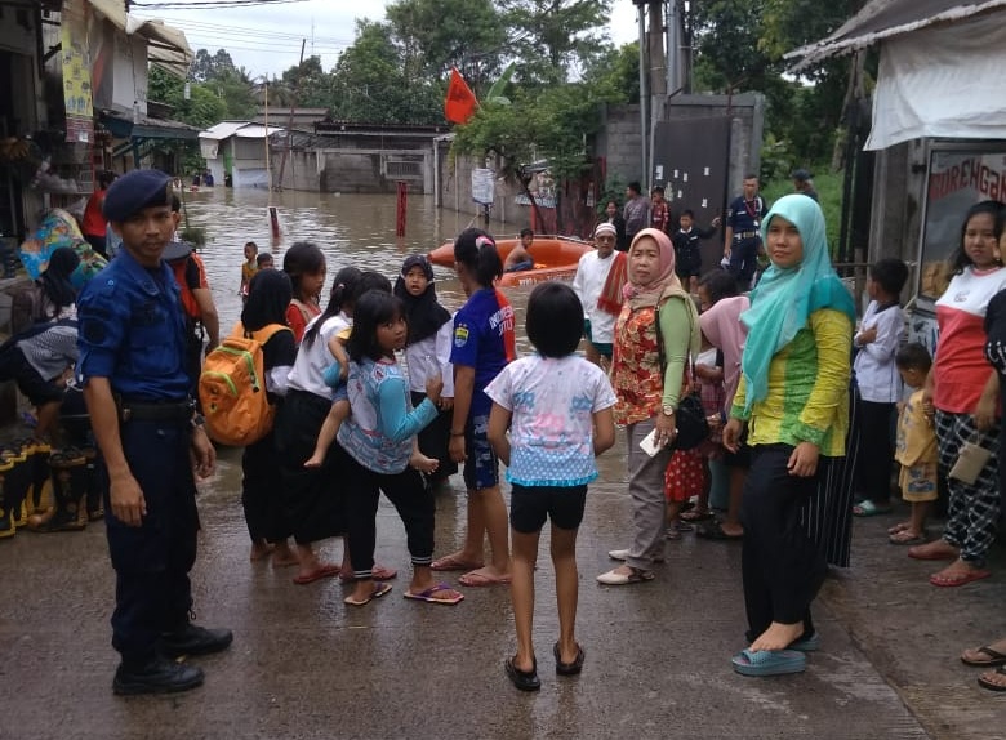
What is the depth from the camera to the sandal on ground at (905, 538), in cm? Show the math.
Edges: (888, 537), (926, 537)
Actual span across the line of sight ≈ 18.9 cm
Span in pixels = 926 − 888 = 38 px
Focal length ≈ 960 px
Distance = focal length × actual span ÷ span in pixels = 960 × 18.9 ÷ 38 = 477.5 cm
